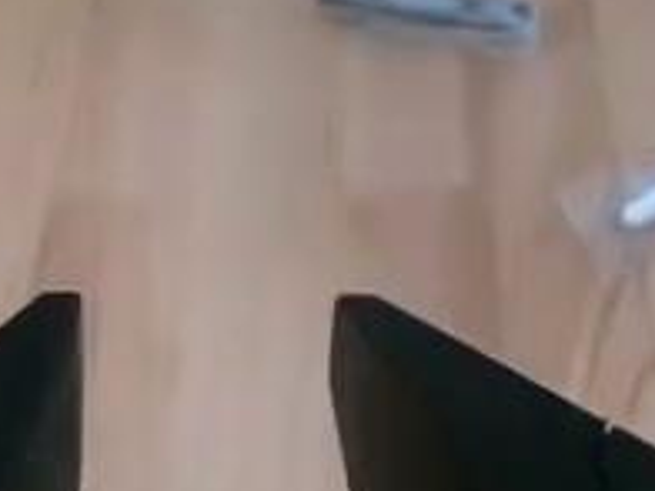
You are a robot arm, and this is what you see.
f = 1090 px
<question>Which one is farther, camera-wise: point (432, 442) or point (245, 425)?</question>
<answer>point (245, 425)</answer>
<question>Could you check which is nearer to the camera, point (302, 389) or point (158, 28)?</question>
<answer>point (302, 389)</answer>
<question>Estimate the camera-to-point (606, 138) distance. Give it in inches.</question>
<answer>15.2 inches</answer>
